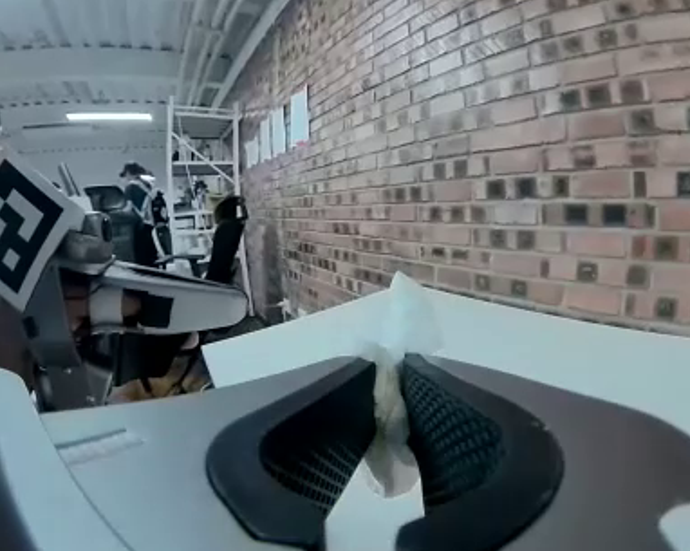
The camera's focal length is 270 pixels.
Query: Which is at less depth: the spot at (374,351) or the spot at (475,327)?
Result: the spot at (374,351)
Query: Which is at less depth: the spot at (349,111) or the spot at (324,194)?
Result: the spot at (349,111)
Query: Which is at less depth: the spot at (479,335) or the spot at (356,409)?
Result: the spot at (356,409)
